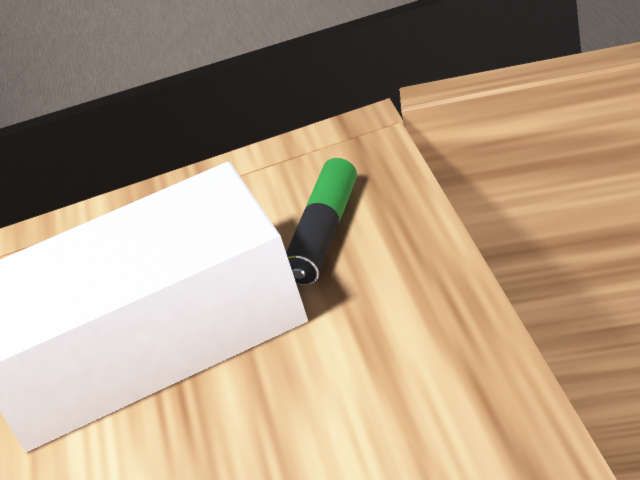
From where the picture was taken, the block at [138, 303] is about 10.4 inches away.
Relative to the camera, the point at [176, 162] is deeper than the point at [435, 119] by 38.0 inches.
Checking the point at [526, 319] against the point at [485, 340], the farther from the camera turns out to be the point at [526, 319].
Measured point to point, the point at [395, 112] and the block at [138, 303] are 4.9 inches apart.
Taking depth into account, the battery at [320, 220] and the point at [176, 162] are 40.8 inches apart.
Along the camera's viewing axis, the point at [509, 434] is 9.7 inches out.
The estimated depth of the battery at [320, 220] from the camera is 12.0 inches.
